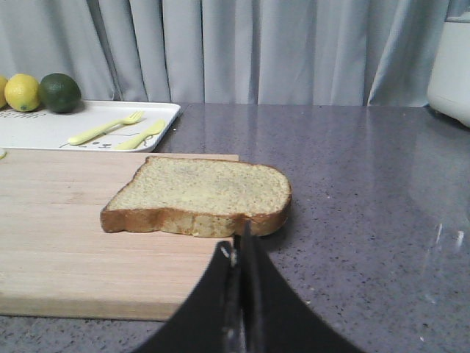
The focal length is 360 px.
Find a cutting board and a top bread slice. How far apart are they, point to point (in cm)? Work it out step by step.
Cutting board: pixel (66, 268), depth ≈ 23.7 cm
Top bread slice: pixel (198, 198), depth ≈ 29.0 cm
Offset in the image plane ≈ 9.1 cm
Depth offset = 29.0 − 23.7 = 5.3 cm
Distance = √(offset in the image plane² + depth offset²) = √(9.1² + 5.3²) = 10.5 cm
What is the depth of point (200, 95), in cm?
76.4
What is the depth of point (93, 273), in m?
0.233
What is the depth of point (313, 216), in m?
0.334
